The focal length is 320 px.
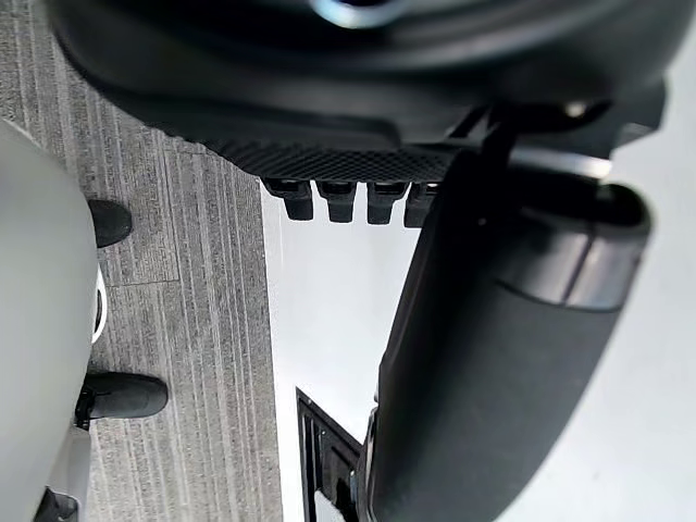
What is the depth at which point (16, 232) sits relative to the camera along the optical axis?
0.461 feet

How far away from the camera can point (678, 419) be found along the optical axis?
6.02 inches

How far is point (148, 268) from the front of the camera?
0.54 meters

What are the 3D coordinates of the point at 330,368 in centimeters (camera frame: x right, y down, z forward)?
(-4.7, 13.1, 46.2)

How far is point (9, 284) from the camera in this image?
13.2cm

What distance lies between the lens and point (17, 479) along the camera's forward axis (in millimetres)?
145

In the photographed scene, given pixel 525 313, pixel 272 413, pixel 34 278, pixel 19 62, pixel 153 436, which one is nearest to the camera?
pixel 525 313

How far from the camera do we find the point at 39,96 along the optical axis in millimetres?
446

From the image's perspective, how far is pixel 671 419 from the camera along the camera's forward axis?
15.5 cm

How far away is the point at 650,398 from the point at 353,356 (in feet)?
0.95

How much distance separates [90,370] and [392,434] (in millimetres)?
639

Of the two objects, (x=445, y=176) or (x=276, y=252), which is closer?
(x=445, y=176)

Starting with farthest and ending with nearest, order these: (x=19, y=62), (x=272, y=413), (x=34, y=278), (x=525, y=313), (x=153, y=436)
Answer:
(x=272, y=413), (x=153, y=436), (x=19, y=62), (x=34, y=278), (x=525, y=313)

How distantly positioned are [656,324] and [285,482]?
29.19 inches

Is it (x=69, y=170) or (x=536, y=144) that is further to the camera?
(x=69, y=170)

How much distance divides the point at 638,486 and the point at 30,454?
12.19 inches

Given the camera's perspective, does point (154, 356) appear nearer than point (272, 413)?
Yes

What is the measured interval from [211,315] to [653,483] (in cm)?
61.1

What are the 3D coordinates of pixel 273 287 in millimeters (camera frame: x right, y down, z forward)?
(-174, 22, 625)

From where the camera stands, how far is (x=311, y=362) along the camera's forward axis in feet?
1.69

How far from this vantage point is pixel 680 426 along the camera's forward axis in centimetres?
15.2

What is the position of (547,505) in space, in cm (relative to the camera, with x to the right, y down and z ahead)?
(12.2, 15.2, 21.4)

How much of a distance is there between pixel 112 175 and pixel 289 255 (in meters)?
0.30
